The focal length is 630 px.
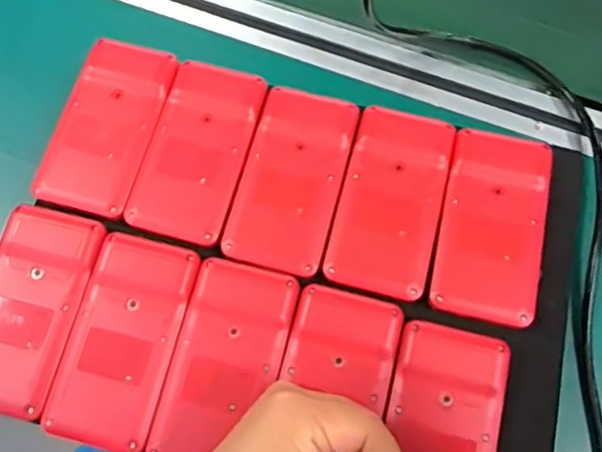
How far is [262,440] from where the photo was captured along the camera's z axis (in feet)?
0.93

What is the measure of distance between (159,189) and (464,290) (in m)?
0.20

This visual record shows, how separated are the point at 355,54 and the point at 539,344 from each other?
259mm

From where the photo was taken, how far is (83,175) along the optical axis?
399 mm

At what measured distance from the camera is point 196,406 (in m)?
0.36

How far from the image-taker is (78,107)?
0.41 m

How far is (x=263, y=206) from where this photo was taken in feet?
1.28

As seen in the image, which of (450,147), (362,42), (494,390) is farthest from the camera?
(362,42)

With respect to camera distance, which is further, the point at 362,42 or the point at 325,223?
the point at 362,42

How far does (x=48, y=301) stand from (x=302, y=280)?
0.15 meters

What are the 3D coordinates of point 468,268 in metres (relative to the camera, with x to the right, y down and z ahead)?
(0.101, 0.025, 0.379)

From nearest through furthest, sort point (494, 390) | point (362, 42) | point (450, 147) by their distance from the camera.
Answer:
point (494, 390) → point (450, 147) → point (362, 42)

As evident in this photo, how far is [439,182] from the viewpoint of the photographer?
0.40 meters

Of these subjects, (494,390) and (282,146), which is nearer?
(494,390)

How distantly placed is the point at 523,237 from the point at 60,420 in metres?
0.29

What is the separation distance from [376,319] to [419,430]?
65 mm

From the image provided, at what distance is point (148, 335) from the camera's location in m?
0.37

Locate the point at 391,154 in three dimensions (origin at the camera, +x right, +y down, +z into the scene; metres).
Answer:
(0.058, -0.046, 0.399)

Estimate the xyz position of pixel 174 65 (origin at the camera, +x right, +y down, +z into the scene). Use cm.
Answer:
(-8.6, -10.9, 42.0)

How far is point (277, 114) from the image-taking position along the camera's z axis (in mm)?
410

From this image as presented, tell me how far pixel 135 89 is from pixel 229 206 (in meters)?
0.10

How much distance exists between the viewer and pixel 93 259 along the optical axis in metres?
0.38
